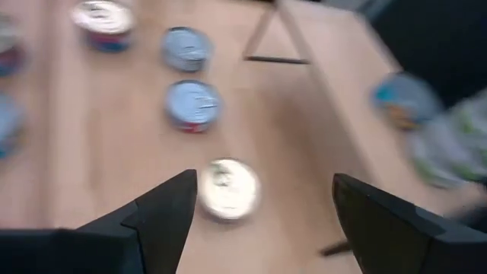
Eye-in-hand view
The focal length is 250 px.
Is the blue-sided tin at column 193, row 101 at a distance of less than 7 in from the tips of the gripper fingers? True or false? False.
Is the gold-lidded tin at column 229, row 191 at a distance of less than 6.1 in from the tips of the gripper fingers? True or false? False.
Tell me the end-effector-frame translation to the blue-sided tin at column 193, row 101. 3.6 in left, then 1.1 in down, then 11.3 in forward.
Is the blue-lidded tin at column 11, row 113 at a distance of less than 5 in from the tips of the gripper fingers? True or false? False.
